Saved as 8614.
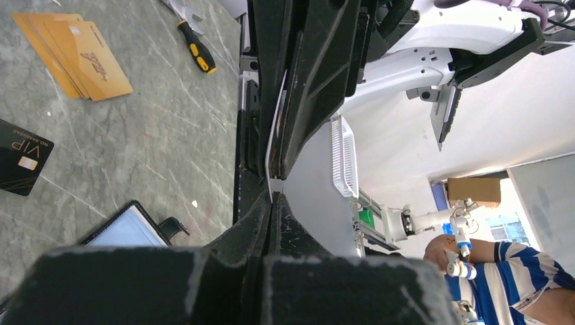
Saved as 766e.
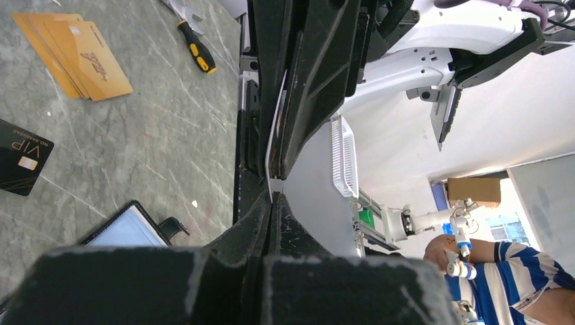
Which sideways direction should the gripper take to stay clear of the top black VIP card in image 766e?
Right.

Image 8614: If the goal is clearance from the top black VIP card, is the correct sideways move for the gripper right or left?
Right.

